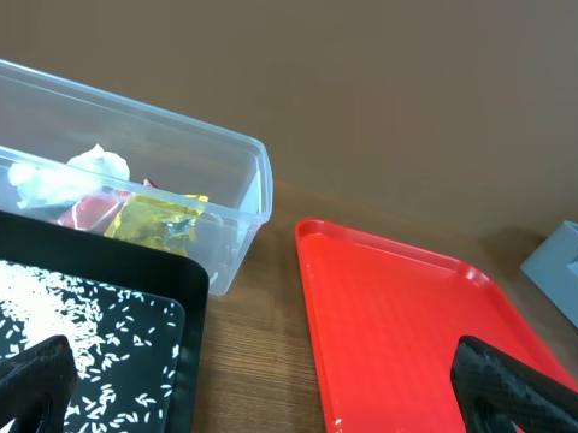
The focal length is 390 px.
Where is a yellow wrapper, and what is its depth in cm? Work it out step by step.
Position in the image: (154, 223)
Opposite edges: (120, 212), (193, 230)
Apparent size = sqrt((193 - 120)**2 + (230 - 212)**2) = 75 px
Real size ~ 5.7 cm
Depth = focal length * real size / apparent size = 390 * 5.7 / 75 = 29.6 cm
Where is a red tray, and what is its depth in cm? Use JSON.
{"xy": [399, 298], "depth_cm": 45.2}
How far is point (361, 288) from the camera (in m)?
0.44
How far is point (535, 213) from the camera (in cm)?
68.4
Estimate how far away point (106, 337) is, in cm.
28.0
